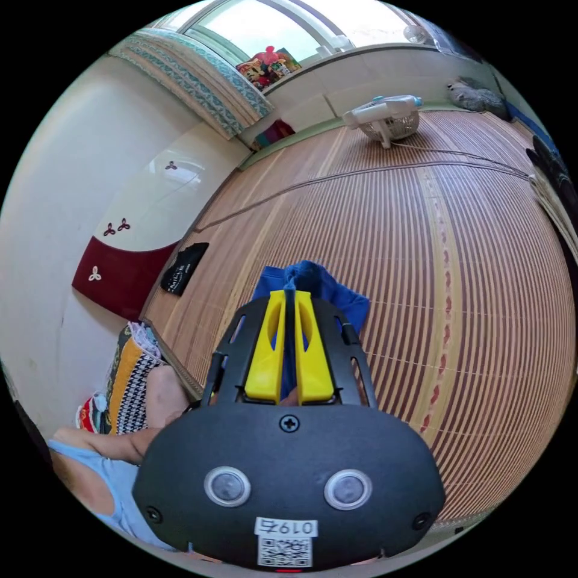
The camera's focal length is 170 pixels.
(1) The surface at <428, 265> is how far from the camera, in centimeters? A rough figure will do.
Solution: about 23 centimeters
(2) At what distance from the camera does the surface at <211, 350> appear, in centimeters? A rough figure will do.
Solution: about 48 centimeters
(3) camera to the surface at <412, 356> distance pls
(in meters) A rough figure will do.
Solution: about 0.20 meters
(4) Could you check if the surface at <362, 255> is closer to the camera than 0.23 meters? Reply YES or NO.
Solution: NO
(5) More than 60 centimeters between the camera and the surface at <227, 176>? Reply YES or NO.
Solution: YES
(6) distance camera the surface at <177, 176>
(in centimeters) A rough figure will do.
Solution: about 101 centimeters
